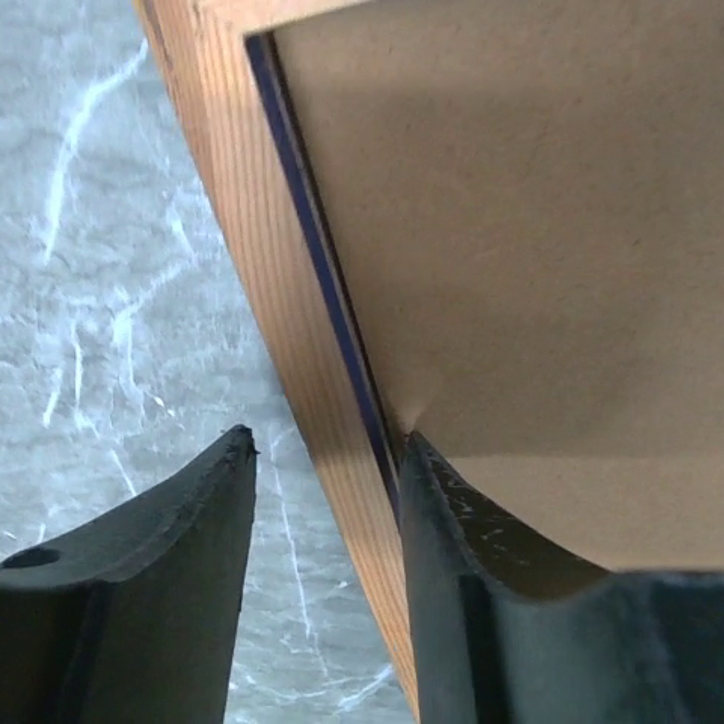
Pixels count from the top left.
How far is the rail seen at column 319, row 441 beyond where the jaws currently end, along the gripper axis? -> About 0.7 cm, forward only.
